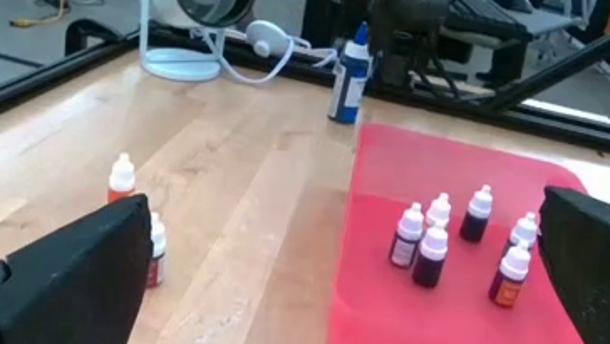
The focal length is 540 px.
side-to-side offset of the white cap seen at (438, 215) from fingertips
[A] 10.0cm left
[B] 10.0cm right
B
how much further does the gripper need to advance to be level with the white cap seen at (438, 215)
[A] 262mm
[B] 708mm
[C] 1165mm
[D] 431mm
A
